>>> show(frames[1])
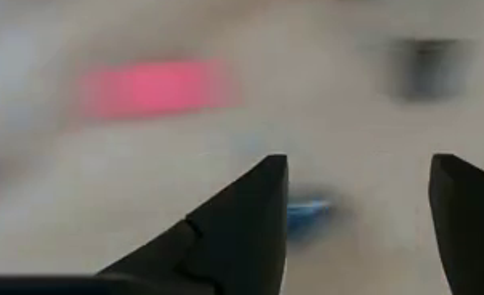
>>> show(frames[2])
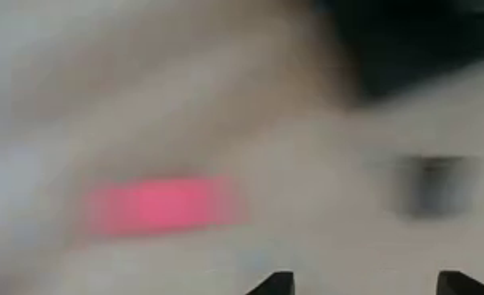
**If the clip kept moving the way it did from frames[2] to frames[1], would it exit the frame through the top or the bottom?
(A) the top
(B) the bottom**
(A)

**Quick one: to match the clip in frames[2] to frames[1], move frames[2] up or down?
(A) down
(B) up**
(B)

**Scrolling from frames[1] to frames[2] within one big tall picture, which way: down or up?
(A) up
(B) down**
(A)

